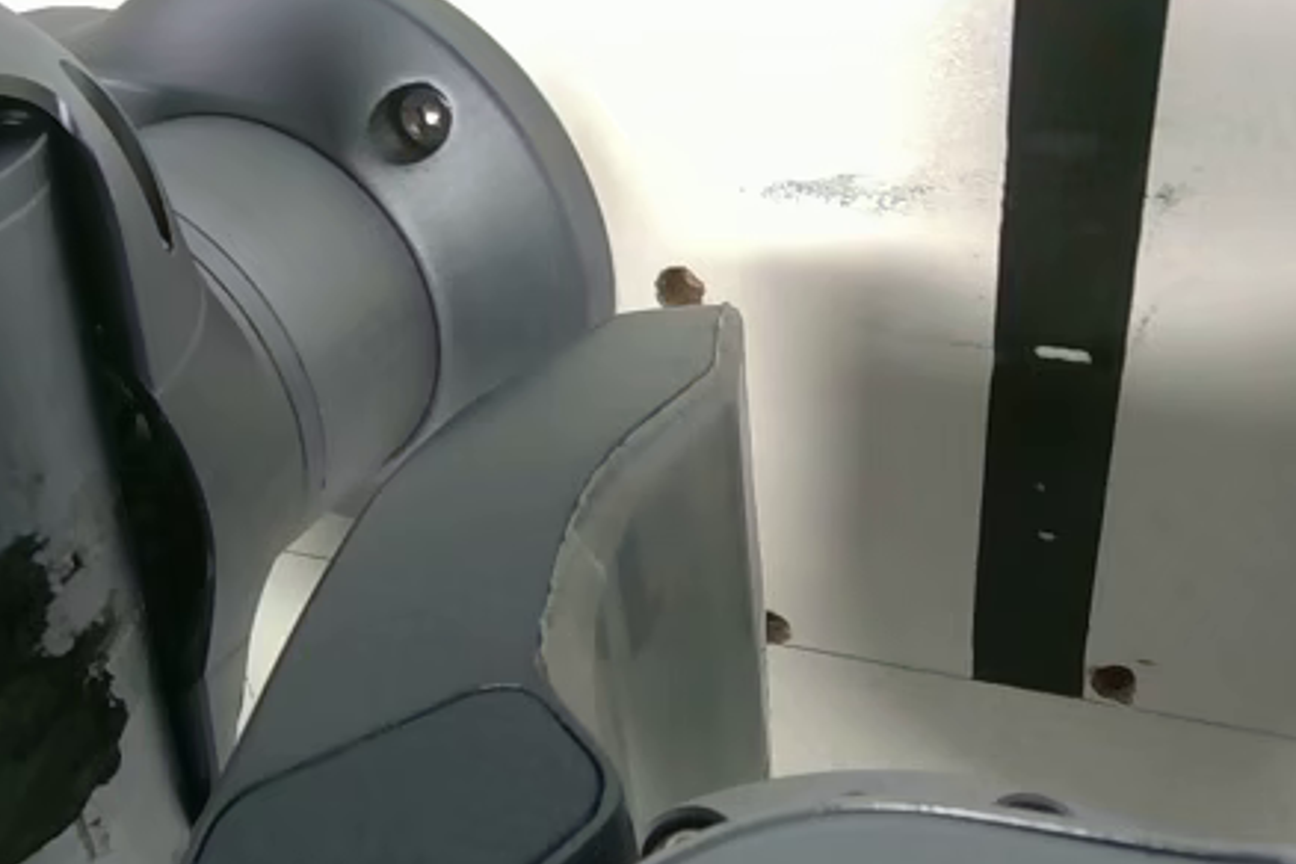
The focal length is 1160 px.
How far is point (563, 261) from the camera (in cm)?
18.7
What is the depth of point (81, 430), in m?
0.115
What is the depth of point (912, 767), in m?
0.230
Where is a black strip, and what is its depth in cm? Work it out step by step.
Pixel: (1081, 217)
Edges: (1001, 209), (1139, 225)
Size in the image = √((1139 - 1001)² + (225 - 209)²) = 139 px
True size ≈ 2.0 cm
Depth = focal length · true size / size in the image = 1160 · 2.0 / 139 = 16.7 cm
